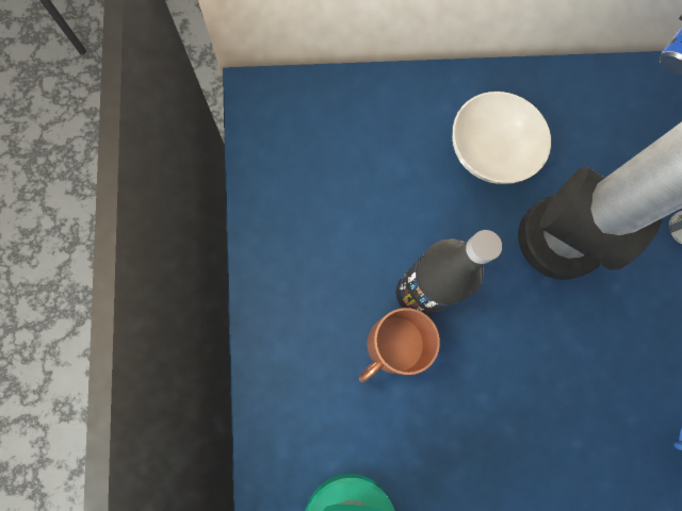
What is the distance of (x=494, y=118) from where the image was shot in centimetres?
81.2

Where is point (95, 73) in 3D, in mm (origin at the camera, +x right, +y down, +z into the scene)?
(-904, -668, 1729)

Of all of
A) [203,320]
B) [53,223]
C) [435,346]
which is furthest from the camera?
[53,223]

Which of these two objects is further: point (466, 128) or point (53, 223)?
point (53, 223)

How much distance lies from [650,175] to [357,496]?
0.539 metres

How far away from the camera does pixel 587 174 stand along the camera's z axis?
2.068ft

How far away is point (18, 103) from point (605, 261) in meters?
1.923

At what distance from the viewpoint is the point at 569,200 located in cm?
63.3

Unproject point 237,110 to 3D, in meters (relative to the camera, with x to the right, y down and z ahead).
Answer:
(-0.177, -0.248, 0.802)

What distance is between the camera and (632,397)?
72.4 cm

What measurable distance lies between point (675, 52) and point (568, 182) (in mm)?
265

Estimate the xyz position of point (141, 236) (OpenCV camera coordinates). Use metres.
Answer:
(-0.220, -0.021, 0.517)

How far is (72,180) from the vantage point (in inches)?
64.19

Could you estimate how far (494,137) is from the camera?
81.1cm

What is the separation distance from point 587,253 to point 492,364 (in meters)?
0.214

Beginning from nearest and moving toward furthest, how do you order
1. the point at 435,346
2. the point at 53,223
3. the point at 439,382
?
the point at 435,346 < the point at 439,382 < the point at 53,223

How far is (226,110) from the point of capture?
80.1cm

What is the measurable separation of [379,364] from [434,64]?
1.789 ft

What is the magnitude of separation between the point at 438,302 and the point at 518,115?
409mm

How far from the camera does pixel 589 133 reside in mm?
827

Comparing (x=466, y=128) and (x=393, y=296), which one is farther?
(x=466, y=128)

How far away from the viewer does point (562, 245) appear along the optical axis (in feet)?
2.322
